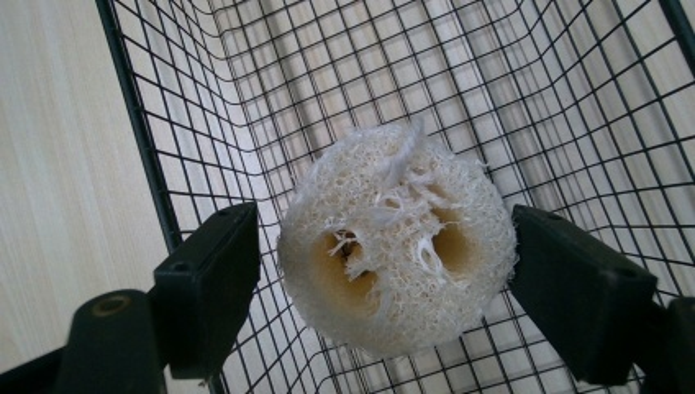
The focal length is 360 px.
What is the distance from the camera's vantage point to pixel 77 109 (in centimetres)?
20.3

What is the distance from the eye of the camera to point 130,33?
0.200m

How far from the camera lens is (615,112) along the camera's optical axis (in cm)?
15.8

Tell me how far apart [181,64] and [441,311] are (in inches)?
7.39

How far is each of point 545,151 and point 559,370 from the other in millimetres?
99

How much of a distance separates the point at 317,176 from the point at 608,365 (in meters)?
0.066

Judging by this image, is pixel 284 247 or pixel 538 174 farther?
pixel 538 174

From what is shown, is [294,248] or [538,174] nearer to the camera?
[294,248]

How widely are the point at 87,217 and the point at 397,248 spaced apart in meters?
0.199

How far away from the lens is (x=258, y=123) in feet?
0.611

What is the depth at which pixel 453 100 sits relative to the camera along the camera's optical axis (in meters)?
0.170

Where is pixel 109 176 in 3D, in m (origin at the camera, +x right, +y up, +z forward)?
(-0.133, 0.011, 0.198)

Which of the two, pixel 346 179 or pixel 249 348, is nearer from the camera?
pixel 346 179

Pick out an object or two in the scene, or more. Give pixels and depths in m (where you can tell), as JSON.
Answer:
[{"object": "black mesh basket", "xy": [204, 99]}, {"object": "pale round loofah sponge", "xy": [397, 247], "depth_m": 0.075}]

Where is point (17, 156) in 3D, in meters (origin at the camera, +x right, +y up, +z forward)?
(-0.193, 0.023, 0.208)

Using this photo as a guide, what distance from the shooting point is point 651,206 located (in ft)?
0.504

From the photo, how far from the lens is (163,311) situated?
2.53 inches

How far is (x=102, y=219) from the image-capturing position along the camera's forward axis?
19.7 cm
